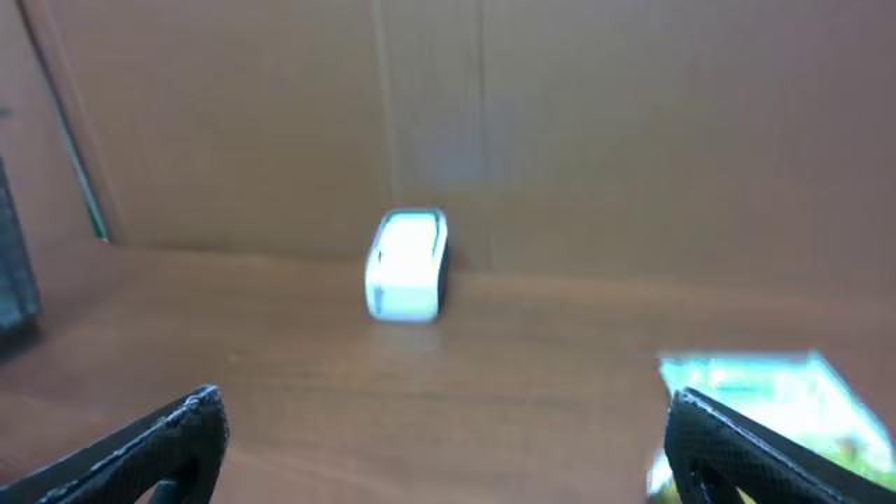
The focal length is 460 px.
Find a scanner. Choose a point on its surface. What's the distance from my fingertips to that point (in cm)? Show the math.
Where the fingertips would meet: at (442, 417), depth ≈ 9.5 cm
Scanner: at (408, 263), depth ≈ 54.5 cm
Forward = object depth − fingertip depth = 54.5 − 9.5 = 45.0 cm
Right of the fingertips ≈ -4.3 cm
Down from the fingertips ≈ -1.8 cm
Straight-line distance = √(forward² + right² + down²) = √(45.0² + (-4.3)² + (-1.8)²) = 45.2 cm
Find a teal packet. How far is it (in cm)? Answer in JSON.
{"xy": [763, 399], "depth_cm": 34.2}
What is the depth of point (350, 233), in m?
0.73
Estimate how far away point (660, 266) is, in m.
0.58
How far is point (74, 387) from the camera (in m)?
0.47
